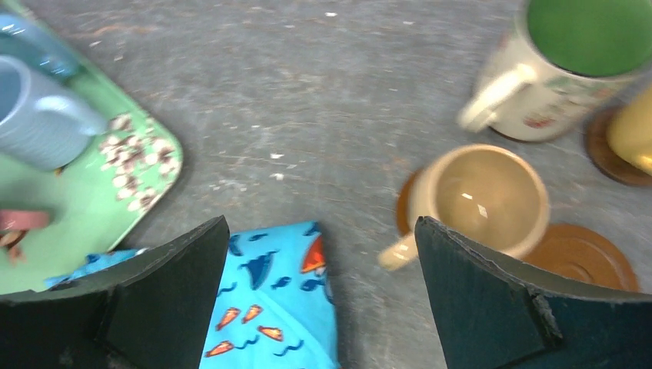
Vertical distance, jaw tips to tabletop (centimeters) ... 19.4
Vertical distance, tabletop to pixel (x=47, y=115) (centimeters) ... 6.6
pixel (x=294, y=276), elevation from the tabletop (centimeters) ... 4.4
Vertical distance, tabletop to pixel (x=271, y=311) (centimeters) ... 4.8
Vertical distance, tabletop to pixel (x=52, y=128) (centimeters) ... 5.3
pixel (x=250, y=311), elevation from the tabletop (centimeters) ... 4.4
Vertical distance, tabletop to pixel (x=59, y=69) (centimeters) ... 3.8
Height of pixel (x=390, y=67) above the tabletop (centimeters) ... 0.0
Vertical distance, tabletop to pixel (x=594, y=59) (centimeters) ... 7.5
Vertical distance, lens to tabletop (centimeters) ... 34.2
